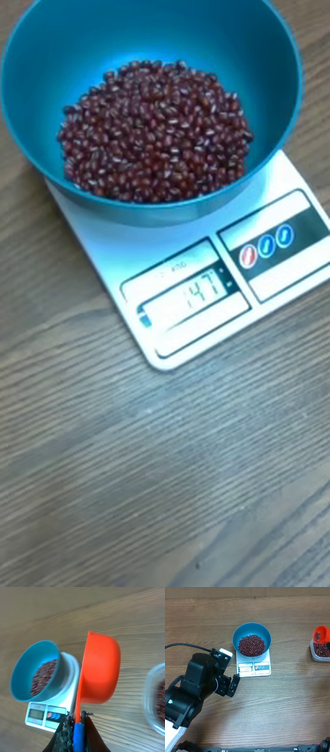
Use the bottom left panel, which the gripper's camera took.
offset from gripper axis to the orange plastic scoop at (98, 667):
1.3 centimeters to the right, then 2.4 centimeters up
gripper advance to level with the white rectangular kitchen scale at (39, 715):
24.9 centimeters
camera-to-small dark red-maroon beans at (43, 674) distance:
42.0 centimeters
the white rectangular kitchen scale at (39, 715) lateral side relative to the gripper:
left
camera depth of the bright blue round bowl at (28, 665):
44.3 centimeters
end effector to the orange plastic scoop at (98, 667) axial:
3.4 centimeters
